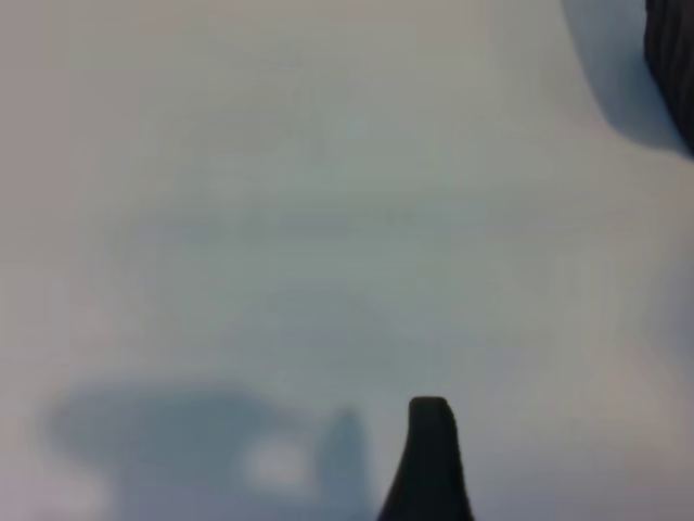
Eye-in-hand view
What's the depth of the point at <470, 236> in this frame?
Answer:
13.7 in
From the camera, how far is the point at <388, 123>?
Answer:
15.7 in
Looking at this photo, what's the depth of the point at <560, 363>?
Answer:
12.1 in
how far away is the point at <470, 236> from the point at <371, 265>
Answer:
2.6 in
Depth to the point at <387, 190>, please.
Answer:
14.4 in
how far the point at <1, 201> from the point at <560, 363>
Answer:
13.8 in
